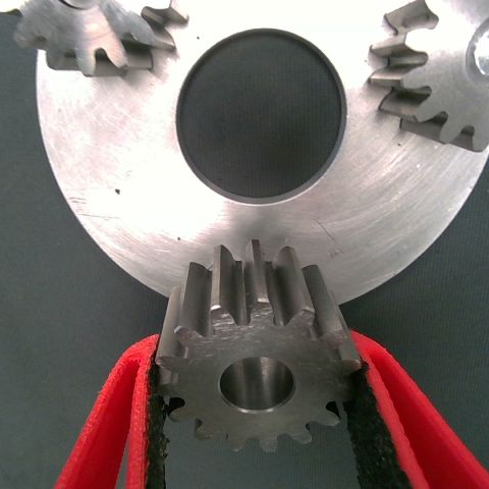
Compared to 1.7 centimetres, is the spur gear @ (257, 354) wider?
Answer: Yes
